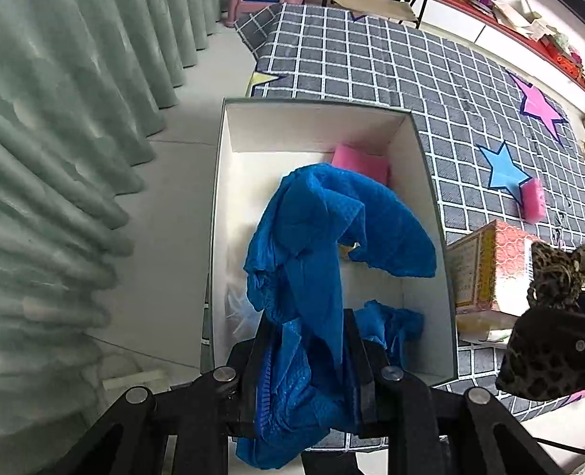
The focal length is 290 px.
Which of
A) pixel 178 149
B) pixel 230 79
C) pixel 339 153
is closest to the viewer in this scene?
pixel 339 153

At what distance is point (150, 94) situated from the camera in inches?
32.48

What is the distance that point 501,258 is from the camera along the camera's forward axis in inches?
7.23

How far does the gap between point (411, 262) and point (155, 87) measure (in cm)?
109.0

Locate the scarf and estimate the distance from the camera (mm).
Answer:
(552, 282), 101 mm

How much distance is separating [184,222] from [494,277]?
87.8 centimetres

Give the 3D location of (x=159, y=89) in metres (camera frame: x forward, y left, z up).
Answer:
(0.895, 0.494, 0.544)

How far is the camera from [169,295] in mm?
825

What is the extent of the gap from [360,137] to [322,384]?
30.6 cm

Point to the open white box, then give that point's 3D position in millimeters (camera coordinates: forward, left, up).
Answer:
(238,159), at (351, 68, 98)

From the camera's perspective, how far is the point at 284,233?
0.09 metres

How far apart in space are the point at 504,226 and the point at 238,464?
0.86 m

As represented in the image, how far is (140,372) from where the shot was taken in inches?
29.07

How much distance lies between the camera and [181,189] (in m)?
0.93

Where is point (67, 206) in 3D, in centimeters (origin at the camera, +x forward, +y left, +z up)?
(55.4, 55.0, 8.0)

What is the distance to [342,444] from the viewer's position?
0.830ft

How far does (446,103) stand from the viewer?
1.384ft

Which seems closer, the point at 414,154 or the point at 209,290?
the point at 209,290

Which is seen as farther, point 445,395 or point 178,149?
point 178,149

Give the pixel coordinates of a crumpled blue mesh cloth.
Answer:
(333, 235)
